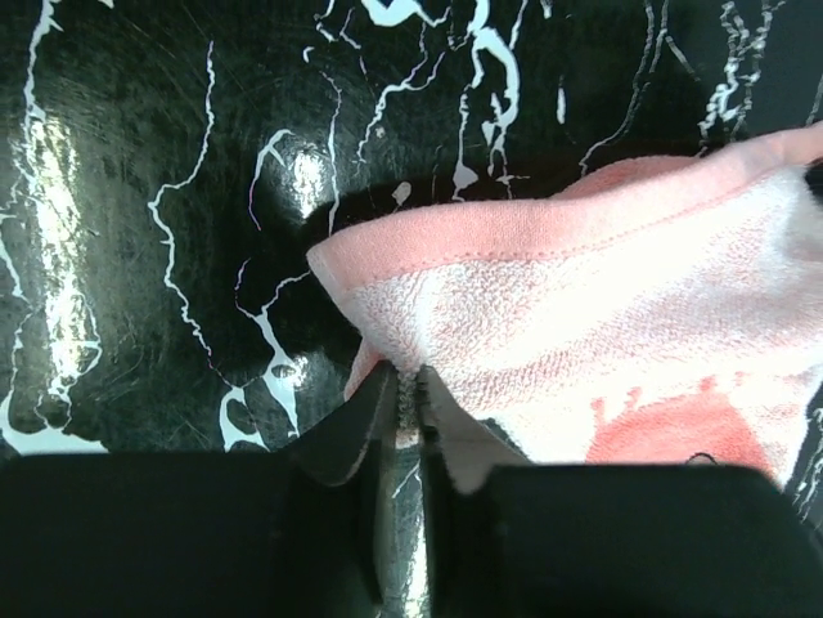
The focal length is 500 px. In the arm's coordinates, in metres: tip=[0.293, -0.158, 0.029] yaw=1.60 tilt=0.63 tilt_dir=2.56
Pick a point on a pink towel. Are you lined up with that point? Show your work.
Pink towel: at (630, 318)
Where the gripper would land if lowered vertically: (406, 378)
Error right in the picture ≈ 0.079 m
Error up in the picture ≈ 0.011 m
Picture right, in the arm's axes = (cos(yaw), sin(yaw)) = (cos(1.60), sin(1.60)) = (-0.029, 1.000)
Picture up, in the arm's axes = (-sin(yaw), cos(yaw)) = (-1.000, -0.029)
Move = error right × picture right + error up × picture up = 0.079 × (-0.029, 1.000) + 0.011 × (-1.000, -0.029) = (-0.013, 0.079) m
Goal = tip + move = (0.293, -0.158) + (-0.013, 0.079) = (0.280, -0.079) m
Length of the move = √((-0.013)² + 0.079²) = 0.080 m
Lined up (within 0.02 m)? 0.080 ≥ 0.02, so no
